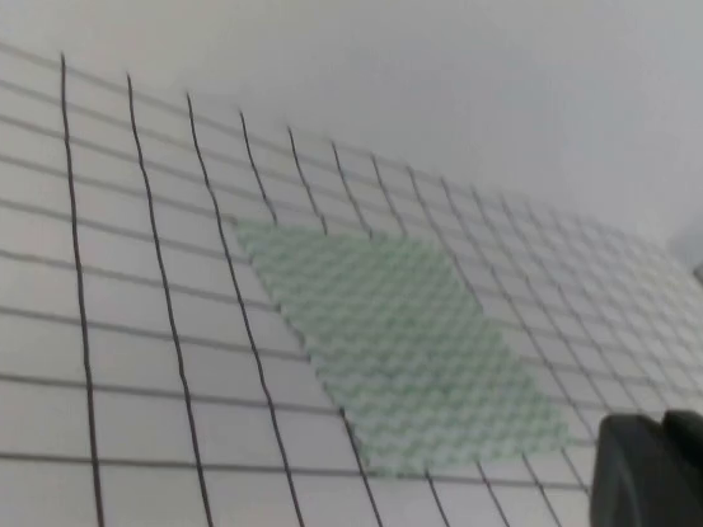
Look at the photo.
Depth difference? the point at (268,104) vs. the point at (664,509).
~56.9cm
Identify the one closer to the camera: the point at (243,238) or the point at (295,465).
the point at (295,465)
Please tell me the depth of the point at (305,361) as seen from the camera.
~44.7cm
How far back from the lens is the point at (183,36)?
~57.7cm
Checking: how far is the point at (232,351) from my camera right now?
~41.8cm
